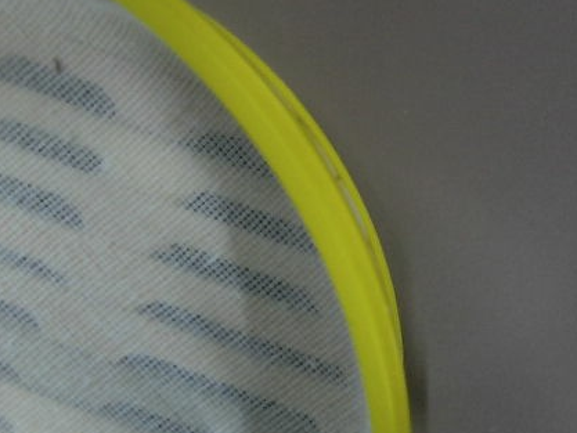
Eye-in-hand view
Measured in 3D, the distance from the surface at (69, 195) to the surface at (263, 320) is 6 centimeters.
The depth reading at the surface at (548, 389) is 17 centimeters.
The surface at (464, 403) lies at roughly 17 centimeters from the camera.
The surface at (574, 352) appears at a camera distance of 17 centimeters.
